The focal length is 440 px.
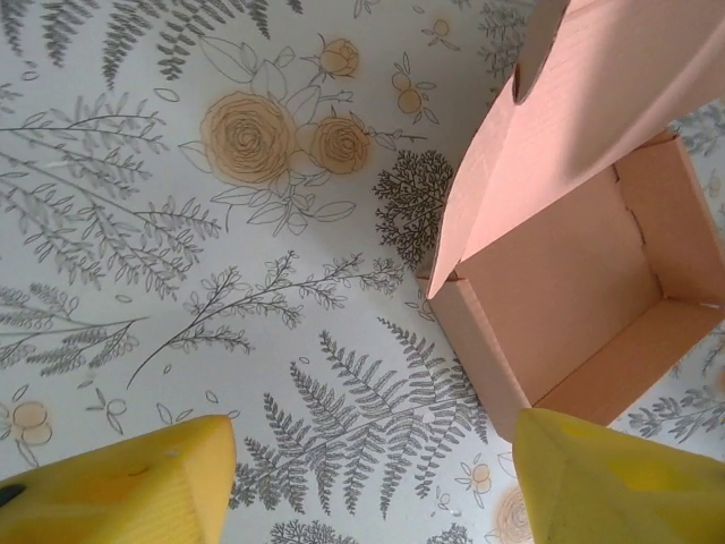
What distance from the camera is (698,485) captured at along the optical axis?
0.062 m

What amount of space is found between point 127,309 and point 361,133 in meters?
0.128

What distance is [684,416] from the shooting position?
0.300 m

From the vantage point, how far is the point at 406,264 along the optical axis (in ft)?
0.722

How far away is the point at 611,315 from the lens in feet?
0.889

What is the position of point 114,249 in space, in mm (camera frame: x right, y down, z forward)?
(-100, -9, 175)

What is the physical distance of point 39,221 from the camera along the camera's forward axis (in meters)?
0.165

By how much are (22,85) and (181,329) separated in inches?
4.24

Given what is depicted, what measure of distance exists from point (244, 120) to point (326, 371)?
119mm

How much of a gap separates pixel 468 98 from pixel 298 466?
0.201 meters

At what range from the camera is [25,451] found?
0.167 metres

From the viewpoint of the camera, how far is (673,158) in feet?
0.763

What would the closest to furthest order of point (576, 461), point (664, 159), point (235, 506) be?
point (576, 461) → point (235, 506) → point (664, 159)

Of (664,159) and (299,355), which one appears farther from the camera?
(664,159)

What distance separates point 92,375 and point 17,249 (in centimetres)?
5.5

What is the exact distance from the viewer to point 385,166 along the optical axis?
214 mm

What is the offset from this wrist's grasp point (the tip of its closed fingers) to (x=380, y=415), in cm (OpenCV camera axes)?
(0.5, 3.7, 12.6)

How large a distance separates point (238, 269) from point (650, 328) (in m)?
0.240

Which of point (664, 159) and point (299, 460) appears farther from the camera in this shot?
point (664, 159)

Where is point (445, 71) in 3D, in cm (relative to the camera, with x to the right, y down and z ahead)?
(4.0, -10.2, 22.3)

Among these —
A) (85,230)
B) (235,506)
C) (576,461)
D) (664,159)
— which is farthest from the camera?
(664,159)

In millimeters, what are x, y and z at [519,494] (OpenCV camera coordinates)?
(88, 128, 253)

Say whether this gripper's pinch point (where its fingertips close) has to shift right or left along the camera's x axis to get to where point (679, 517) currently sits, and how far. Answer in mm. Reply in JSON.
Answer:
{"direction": "right", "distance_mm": 40}

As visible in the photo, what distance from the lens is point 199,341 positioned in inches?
7.39

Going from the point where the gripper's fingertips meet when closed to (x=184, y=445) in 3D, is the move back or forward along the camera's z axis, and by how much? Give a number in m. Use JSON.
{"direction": "back", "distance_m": 0.017}

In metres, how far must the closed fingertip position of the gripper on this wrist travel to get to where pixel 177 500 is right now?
0.040
